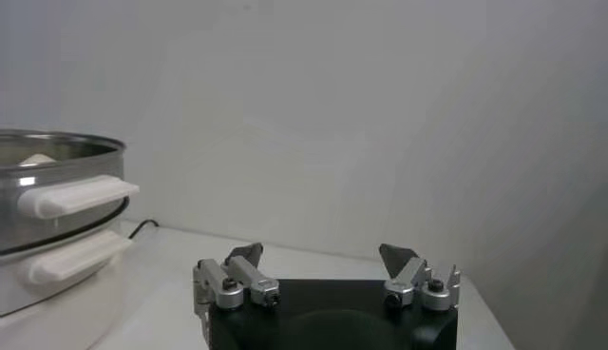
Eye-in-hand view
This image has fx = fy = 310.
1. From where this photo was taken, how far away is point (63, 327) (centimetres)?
~30.5 cm.
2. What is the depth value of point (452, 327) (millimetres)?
~140 mm.
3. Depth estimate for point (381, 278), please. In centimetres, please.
~56.5 cm.
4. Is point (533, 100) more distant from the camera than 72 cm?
No.
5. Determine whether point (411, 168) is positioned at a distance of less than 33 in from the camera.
Yes.
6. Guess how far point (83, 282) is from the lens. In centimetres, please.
~32.2 cm.
